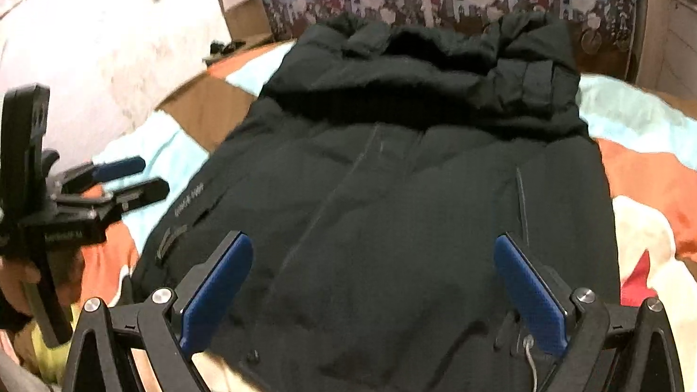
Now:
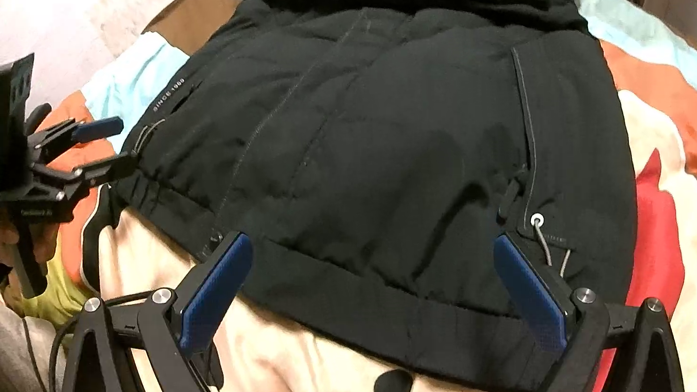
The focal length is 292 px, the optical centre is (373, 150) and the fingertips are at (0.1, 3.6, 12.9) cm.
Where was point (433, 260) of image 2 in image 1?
[442, 379]
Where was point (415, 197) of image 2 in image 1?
[427, 335]
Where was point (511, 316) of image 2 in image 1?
out of view
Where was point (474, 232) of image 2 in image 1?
[476, 358]
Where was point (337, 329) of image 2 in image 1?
out of view
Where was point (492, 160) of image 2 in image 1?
[493, 300]
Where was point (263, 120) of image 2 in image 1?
[289, 252]
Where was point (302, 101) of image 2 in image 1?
[324, 235]
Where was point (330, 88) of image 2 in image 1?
[349, 221]
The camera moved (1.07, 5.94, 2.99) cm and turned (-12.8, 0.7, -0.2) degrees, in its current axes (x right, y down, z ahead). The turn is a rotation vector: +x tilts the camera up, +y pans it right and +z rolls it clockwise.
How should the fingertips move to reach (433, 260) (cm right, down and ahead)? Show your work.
In image 1: (442, 379)
Lens distortion: too large to triangulate
Depth ≈ 14.8 cm
Right of the camera ≈ 3.3 cm
Down from the camera ≈ 5.9 cm
Offset = (right, down, depth) - fingertips = (3.3, 5.9, 14.8) - (0.1, 3.6, 12.9) = (3.2, 2.3, 1.9) cm
Would the fingertips close on that exact spot? no
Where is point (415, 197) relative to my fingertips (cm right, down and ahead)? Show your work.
In image 1: (427, 335)
Lens distortion: too large to triangulate
Depth ≈ 16.1 cm
Right of the camera = (x - centre x) × depth / focal length = (415 - 373) × 16.1 / 292 = 2.3 cm
Down from the camera = (y - centre y) × depth / focal length = (197 - 150) × 16.1 / 292 = 2.6 cm
Offset = (right, down, depth) - fingertips = (2.3, 2.6, 16.1) - (0.1, 3.6, 12.9) = (2.2, -1.0, 3.2) cm
Would the fingertips close on that exact spot? no
